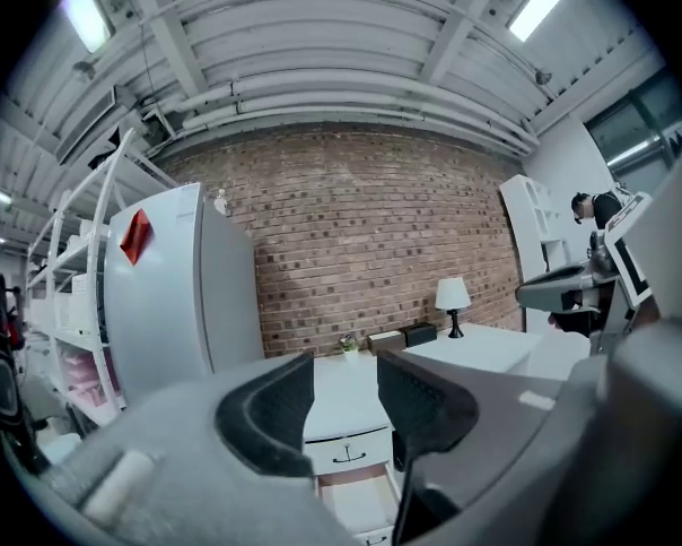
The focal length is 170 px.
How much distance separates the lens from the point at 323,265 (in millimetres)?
1038

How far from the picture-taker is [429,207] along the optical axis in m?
1.170

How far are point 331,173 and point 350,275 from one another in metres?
0.735

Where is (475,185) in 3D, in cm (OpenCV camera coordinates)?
(129.9, -84.1, 127.2)

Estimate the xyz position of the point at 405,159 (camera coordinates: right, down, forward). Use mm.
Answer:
(531, -935, 1201)

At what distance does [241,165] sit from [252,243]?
27.01 inches

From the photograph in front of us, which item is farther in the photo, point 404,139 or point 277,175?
point 404,139

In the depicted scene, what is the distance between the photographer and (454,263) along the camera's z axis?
3.744ft

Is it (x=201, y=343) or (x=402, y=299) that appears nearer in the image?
(x=201, y=343)

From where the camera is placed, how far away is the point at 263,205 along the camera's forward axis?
1038mm

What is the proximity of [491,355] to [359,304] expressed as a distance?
2.476 ft

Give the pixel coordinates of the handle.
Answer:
(370, 540)

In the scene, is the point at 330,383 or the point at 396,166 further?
the point at 396,166

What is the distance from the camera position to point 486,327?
0.907m

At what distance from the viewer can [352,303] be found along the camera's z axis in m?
1.032

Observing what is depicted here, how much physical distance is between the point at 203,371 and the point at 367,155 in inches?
60.98

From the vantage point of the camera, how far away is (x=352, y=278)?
1.048 meters

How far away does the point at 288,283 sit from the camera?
1004mm
